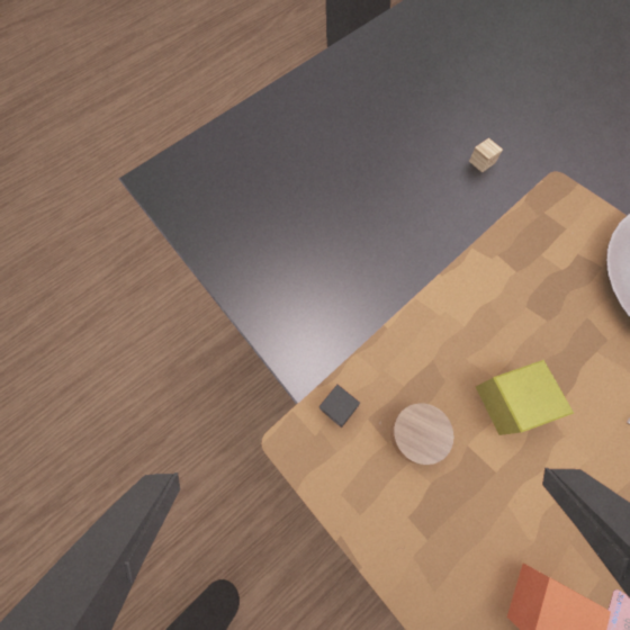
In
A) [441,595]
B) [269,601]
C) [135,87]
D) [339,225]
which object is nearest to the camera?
[441,595]

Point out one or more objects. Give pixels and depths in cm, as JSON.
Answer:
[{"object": "block", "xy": [339, 405], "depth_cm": 33.4}, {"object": "cylinder", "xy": [422, 434], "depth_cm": 32.2}, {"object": "cube", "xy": [552, 605], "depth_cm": 26.3}]

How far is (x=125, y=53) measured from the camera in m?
1.579

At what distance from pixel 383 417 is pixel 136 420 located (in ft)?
2.970

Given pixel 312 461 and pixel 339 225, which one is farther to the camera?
pixel 339 225

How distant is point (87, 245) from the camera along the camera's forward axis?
1.252m

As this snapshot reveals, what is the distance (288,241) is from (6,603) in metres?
1.155

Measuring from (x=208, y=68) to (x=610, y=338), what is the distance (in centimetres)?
169.4

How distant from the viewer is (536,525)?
0.316m

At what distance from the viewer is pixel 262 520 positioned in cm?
93.8

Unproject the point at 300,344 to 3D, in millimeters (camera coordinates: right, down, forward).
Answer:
(-14, 30, 383)

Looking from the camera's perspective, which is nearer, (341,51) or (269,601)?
(341,51)

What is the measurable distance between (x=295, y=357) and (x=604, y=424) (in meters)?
0.289

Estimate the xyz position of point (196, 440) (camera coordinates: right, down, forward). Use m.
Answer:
(-0.319, 0.337, 1.014)

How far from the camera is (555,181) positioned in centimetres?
43.5

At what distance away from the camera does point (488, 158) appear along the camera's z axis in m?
0.426

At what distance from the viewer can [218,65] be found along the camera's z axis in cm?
152.2

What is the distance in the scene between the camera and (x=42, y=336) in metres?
1.145
